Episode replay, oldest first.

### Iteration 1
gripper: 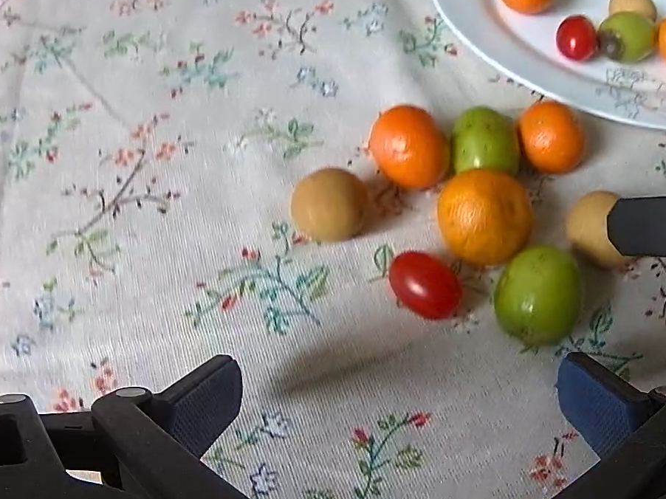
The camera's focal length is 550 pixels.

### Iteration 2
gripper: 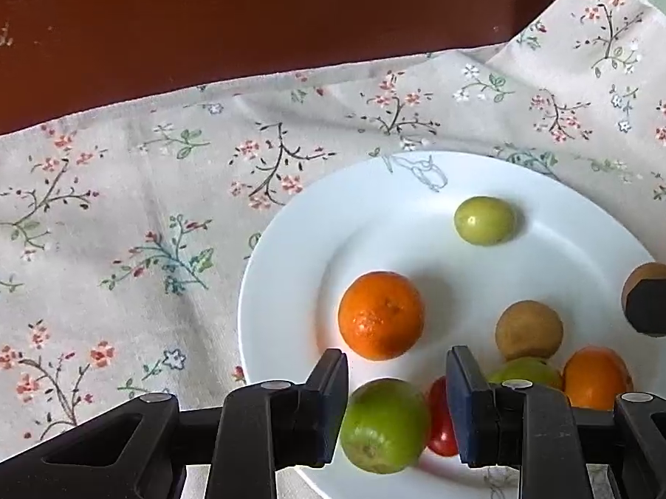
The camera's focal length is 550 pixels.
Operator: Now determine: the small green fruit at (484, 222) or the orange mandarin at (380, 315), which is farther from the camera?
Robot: The small green fruit
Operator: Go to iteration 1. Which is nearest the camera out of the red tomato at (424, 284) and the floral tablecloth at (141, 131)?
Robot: The red tomato
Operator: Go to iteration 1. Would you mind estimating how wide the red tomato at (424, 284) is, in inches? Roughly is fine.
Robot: 1 inch
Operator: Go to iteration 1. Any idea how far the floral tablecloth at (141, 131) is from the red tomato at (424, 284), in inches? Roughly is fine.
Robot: 6 inches
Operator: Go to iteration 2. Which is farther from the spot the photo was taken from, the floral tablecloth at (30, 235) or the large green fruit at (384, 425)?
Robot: The floral tablecloth
